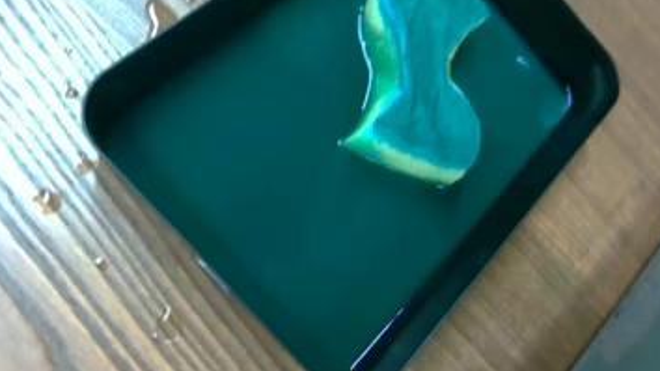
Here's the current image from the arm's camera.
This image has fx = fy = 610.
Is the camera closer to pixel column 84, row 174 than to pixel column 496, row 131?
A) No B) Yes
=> B) Yes
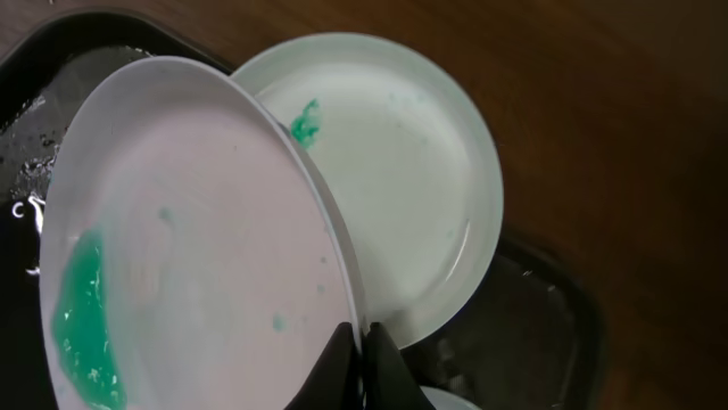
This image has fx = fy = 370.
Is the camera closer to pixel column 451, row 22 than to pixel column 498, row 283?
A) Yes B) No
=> B) No
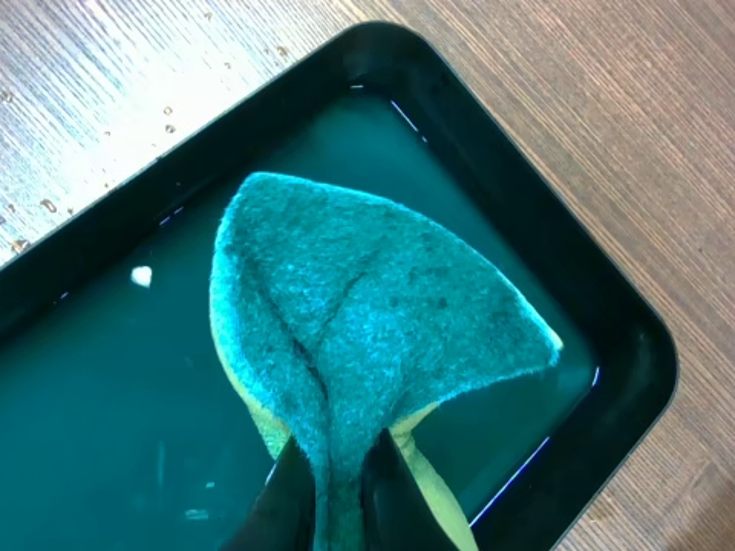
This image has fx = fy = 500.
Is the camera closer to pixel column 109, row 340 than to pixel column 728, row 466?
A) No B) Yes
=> B) Yes
